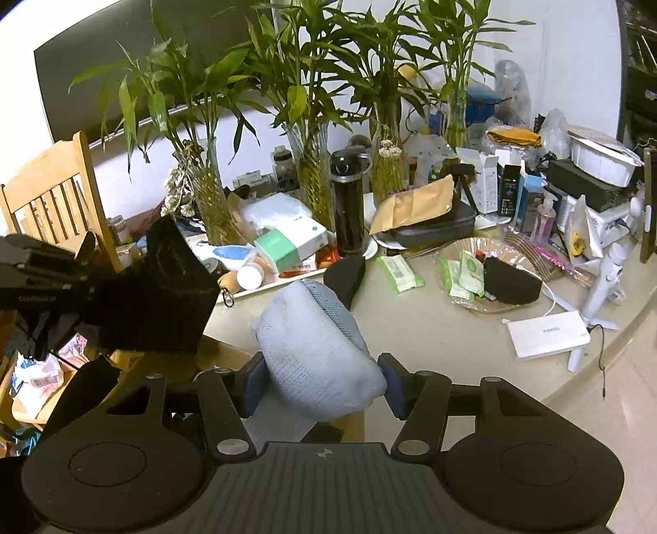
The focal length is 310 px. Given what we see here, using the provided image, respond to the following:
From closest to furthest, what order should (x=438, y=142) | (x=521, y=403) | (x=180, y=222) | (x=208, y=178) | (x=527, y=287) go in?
(x=521, y=403) < (x=527, y=287) < (x=208, y=178) < (x=438, y=142) < (x=180, y=222)

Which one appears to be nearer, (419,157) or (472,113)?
(419,157)

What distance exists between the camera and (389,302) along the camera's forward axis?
59.4 cm

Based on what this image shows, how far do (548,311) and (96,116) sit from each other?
1.52 m

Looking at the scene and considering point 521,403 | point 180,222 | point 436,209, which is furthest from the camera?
point 180,222

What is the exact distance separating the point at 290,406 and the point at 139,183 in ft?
4.30

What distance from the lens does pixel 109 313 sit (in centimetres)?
22.9

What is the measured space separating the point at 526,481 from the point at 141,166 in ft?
4.53

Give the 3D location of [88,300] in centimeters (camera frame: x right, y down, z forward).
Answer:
(-19.5, 1.2, 20.0)

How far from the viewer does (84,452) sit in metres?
0.04

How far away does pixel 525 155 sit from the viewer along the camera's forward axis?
2.480 feet

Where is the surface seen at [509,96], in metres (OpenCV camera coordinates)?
(0.857, -0.877, 1.039)

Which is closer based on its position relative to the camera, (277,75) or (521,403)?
(521,403)

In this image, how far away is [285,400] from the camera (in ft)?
0.39

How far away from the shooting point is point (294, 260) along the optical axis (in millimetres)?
646

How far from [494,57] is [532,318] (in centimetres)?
138.5

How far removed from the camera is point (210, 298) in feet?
0.99

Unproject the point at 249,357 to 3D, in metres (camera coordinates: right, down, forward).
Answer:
(-0.081, 0.077, 0.318)

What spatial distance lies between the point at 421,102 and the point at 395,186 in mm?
265

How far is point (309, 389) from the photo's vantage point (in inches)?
4.47

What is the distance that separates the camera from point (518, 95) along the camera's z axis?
1.05 metres

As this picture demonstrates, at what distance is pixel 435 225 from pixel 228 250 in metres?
0.49

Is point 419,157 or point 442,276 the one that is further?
point 419,157
